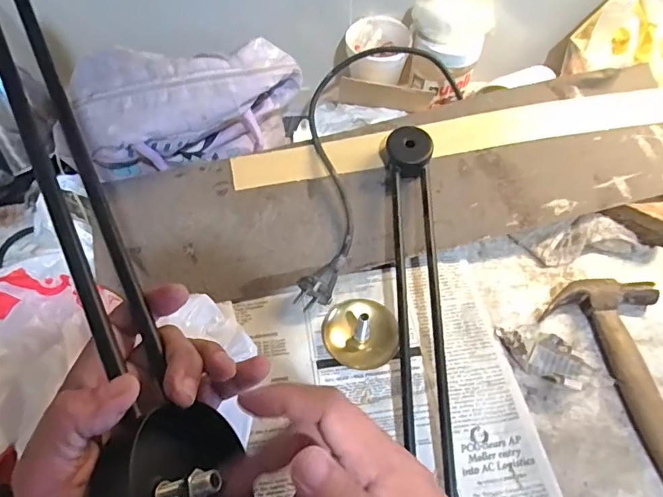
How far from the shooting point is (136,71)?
44.9 centimetres

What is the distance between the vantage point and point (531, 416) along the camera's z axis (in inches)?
16.19

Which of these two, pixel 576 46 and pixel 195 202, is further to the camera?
pixel 576 46

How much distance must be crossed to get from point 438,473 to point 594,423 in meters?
0.146

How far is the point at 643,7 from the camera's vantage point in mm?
568

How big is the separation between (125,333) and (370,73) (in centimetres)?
43.4

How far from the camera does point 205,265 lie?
0.474 m

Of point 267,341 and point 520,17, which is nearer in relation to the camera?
point 267,341

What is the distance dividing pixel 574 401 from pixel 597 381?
0.098ft

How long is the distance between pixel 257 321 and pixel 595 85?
0.458m

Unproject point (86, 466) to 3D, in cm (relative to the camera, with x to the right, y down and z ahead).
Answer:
(-10.5, 9.4, 20.7)

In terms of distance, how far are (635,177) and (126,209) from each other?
1.742 feet

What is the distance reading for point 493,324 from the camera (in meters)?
0.459

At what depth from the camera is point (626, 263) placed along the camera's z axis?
50.7cm

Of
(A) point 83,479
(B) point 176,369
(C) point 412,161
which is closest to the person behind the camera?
(A) point 83,479

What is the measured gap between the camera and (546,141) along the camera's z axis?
0.517 metres

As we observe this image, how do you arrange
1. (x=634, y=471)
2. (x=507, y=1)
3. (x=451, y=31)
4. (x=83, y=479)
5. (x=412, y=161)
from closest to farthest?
(x=83, y=479)
(x=634, y=471)
(x=412, y=161)
(x=451, y=31)
(x=507, y=1)

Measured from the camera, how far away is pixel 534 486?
1.231 feet

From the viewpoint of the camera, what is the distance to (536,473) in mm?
379

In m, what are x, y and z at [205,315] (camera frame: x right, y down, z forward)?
(-0.111, 0.059, 0.424)

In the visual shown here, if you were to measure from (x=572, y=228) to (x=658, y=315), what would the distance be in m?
0.114

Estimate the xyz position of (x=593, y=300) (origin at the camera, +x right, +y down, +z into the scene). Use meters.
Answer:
(0.248, 0.050, 0.458)

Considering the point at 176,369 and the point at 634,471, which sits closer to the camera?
the point at 176,369
